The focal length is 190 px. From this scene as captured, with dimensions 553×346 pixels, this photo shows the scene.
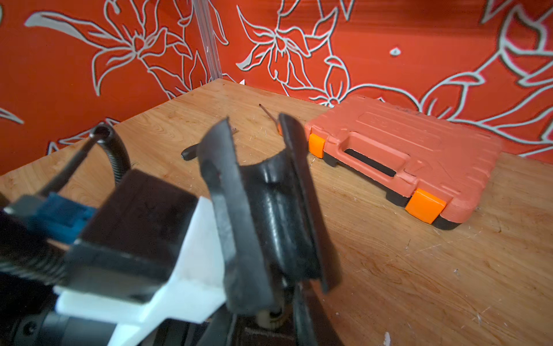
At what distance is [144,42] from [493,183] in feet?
2.952

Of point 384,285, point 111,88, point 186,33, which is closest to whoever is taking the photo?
point 384,285

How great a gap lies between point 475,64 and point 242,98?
55.2 cm

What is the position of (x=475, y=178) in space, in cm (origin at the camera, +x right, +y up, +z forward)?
(27.4, -1.2, 25.8)

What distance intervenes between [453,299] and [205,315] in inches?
11.08

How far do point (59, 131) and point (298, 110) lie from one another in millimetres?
648

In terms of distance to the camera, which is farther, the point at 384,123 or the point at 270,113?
the point at 270,113

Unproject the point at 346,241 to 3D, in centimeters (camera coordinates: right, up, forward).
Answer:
(10.6, -9.4, 26.9)

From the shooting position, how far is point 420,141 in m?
0.320

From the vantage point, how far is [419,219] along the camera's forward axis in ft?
0.918

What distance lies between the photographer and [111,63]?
0.551m

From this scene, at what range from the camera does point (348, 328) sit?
202 millimetres

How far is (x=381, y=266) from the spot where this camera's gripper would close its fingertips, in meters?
0.213

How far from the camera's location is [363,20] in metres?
0.434

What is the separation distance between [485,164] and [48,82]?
0.891 meters

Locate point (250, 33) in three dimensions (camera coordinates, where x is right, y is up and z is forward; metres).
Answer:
(-0.067, 0.411, 0.633)

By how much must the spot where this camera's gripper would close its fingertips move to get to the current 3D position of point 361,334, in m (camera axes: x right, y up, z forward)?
(0.093, -0.108, 0.103)

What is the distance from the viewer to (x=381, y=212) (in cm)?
29.9

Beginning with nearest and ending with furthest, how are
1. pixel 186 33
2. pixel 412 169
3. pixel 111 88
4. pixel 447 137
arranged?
pixel 412 169, pixel 447 137, pixel 111 88, pixel 186 33

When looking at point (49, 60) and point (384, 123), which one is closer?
point (384, 123)

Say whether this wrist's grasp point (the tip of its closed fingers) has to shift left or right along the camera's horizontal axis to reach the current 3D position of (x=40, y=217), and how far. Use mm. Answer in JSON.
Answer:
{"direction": "left", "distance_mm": 70}

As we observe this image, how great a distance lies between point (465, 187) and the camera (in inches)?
9.76

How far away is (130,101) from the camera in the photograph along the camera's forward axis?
620 millimetres

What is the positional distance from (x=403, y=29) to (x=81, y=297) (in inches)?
22.38

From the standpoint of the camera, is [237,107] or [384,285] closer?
[384,285]

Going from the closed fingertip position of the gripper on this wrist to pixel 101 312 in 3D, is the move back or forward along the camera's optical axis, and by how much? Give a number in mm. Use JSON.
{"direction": "back", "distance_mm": 29}

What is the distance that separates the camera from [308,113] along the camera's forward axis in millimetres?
537
